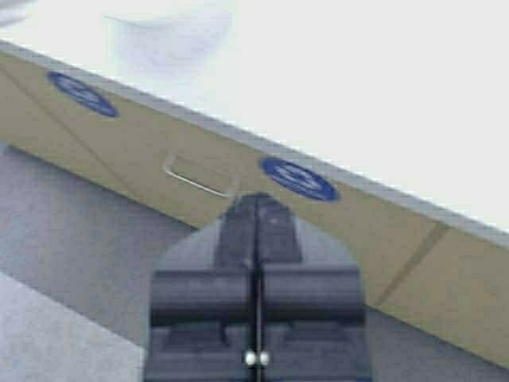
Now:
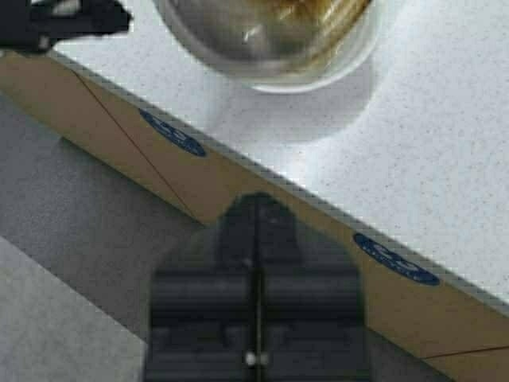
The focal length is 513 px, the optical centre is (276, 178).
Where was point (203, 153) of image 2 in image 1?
[114, 111]
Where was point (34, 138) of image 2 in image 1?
out of view
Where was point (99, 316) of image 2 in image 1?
[64, 313]
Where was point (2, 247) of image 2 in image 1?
out of view
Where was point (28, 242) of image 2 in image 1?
out of view
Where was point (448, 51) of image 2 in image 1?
out of view
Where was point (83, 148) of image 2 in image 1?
[29, 152]
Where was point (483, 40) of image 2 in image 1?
out of view
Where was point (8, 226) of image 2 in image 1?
out of view
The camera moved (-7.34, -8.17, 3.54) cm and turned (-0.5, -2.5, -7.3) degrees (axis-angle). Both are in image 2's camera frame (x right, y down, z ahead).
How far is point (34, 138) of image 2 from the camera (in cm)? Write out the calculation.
Same point in image 1: out of view, so can't triangulate
Depth by eye ≈ 146.9 cm
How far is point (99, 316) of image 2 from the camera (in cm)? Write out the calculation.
Same point in image 1: (64, 313)
Lens distortion: small
Corrected for the turn = (64, 313) rotated by (0.5, 2.5, 7.3) degrees = (75, 280)
Disparity in y = 280 − 316 = -36 px
Pixels from centre = 280 − 178 = 102 px
Depth = (focal length × move down − pixels from centre × move ahead) / disparity = (513 × (-8.17) − 102 × 3.54) / (-36) = (-4191.21 − 361.08) / (-36) = -4552.29 / (-36) = 126.5 cm
